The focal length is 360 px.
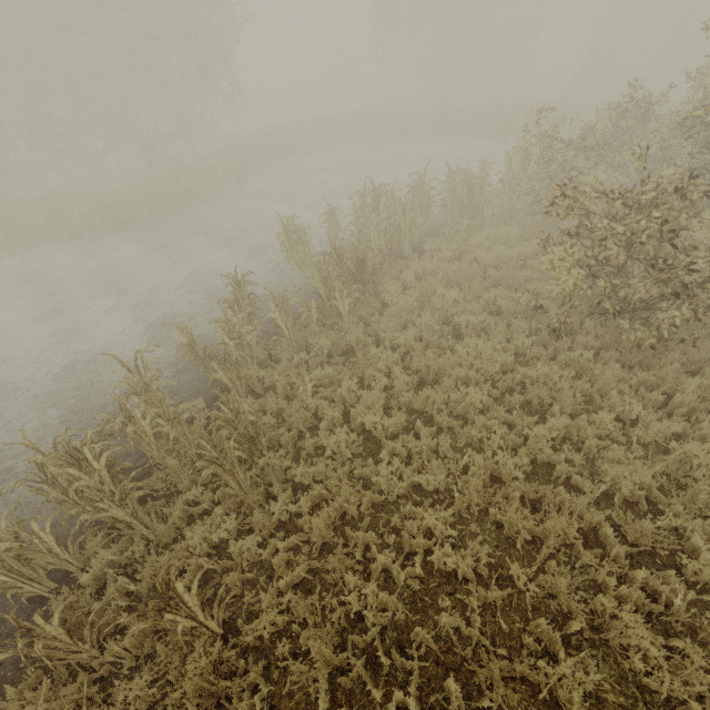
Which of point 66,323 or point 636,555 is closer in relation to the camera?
point 636,555

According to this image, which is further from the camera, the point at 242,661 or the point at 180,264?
the point at 180,264

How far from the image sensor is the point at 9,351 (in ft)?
35.1

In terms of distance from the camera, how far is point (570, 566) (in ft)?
15.1

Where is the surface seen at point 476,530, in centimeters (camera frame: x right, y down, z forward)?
(173, 250, 505)

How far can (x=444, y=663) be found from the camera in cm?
405

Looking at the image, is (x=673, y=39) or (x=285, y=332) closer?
(x=285, y=332)

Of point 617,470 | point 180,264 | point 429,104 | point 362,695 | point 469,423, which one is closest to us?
point 362,695

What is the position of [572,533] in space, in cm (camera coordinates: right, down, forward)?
(280, 229, 456)

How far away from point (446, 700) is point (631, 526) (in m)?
3.11

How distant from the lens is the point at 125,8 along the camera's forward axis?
19375mm

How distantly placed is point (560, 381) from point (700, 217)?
6.33m

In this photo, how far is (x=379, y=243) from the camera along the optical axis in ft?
34.1

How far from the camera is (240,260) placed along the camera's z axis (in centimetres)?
1346

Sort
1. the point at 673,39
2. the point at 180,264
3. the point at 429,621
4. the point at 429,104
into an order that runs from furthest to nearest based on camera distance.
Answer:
the point at 429,104, the point at 673,39, the point at 180,264, the point at 429,621

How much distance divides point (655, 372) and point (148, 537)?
885 centimetres

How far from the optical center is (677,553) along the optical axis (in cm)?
456

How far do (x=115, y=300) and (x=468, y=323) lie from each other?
1176 centimetres

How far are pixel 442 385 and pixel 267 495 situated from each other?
3.71 meters

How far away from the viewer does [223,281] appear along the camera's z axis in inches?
484
